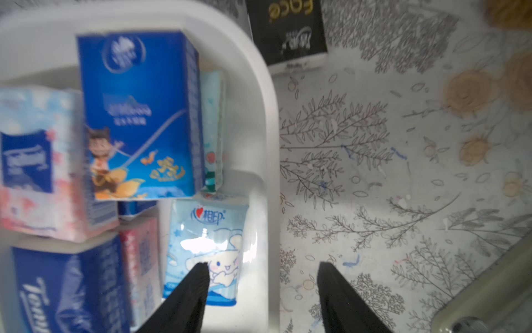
**Is the blue cartoon pack at (139, 67) left or right of the robot hand?**
Left.

**What distance lies between the cartoon blue packet at (207, 219) and the tips of the gripper? A rough figure will do. Don't use digits.**
Two inches.

